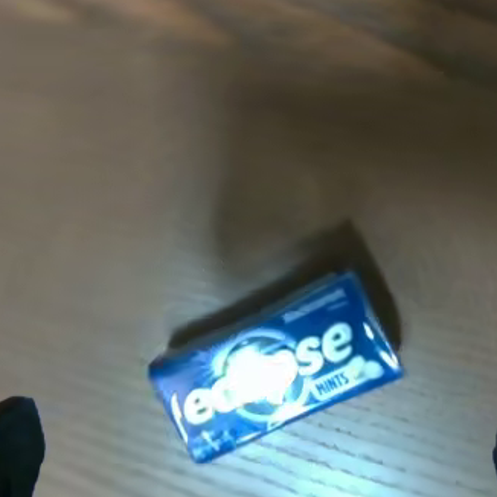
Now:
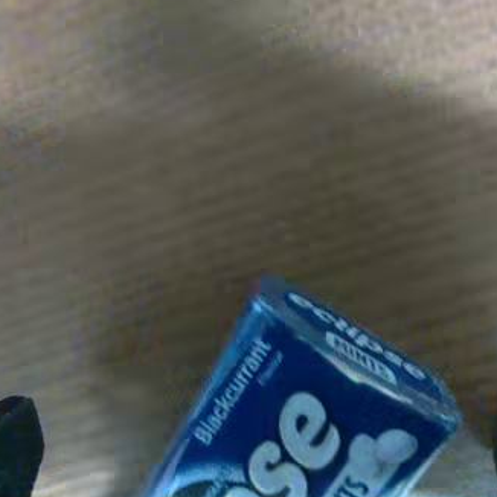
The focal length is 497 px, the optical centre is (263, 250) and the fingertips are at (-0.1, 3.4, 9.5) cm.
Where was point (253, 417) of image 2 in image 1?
[315, 322]
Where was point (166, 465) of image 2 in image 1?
[259, 321]
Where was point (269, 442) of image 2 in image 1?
[315, 337]
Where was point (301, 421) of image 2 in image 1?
[336, 335]
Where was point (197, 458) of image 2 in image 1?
[276, 326]
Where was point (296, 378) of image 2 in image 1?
[347, 316]
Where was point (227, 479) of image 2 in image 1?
[286, 344]
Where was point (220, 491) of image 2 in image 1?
[278, 347]
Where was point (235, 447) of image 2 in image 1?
[298, 331]
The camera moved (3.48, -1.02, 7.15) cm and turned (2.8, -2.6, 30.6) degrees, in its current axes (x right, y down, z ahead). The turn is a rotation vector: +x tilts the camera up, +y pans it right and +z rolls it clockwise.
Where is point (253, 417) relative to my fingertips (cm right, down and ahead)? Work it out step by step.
In image 1: (315, 322)
Lens distortion: small
Without the rotation = (315, 322) rotated by (-2.8, 2.6, -30.6) degrees = (374, 303)
Parallax in x = 374 - 253 = 121 px
Pixels from centre = 374 - 263 = 111 px
Depth = (focal length * move right - pixels from centre * move ahead) / parallax = (497 * 3.48 - 111 * 7.15) / 121 = (1729.56 - 793.65) / 121 = 935.91 / 121 = 7.7 cm
Right of the camera = (x - centre x) * depth / focal length = (253 - 263) * 7.7 / 497 = -0.2 cm
Down from the camera = (y - centre y) * depth / focal length = (417 - 250) * 7.7 / 497 = 2.6 cm
Offset = (right, down, depth) - fingertips = (-0.2, 2.6, 7.7) - (-0.1, 3.4, 9.5) = (-0.1, -0.8, -1.8) cm
Between the fingers? maybe
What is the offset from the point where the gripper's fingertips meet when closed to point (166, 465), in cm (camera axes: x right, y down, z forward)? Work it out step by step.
In image 1: (259, 321)
Lens distortion: small
Without the rotation = (259, 321) rotated by (-2.8, 2.6, -30.6) degrees = (324, 331)
Parallax in x = 324 - 166 = 158 px
Pixels from centre = 324 - 263 = 61 px
Depth = (focal length * move right - pixels from centre * move ahead) / parallax = (497 * 3.48 - 61 * 7.15) / 158 = (1729.56 - 436.15) / 158 = 1293.41 / 158 = 8.2 cm
Right of the camera = (x - centre x) * depth / focal length = (166 - 263) * 8.2 / 497 = -1.6 cm
Down from the camera = (y - centre y) * depth / focal length = (465 - 250) * 8.2 / 497 = 3.5 cm
Offset = (right, down, depth) - fingertips = (-1.6, 3.5, 8.2) - (-0.1, 3.4, 9.5) = (-1.5, 0.1, -1.3) cm
Between the fingers? yes
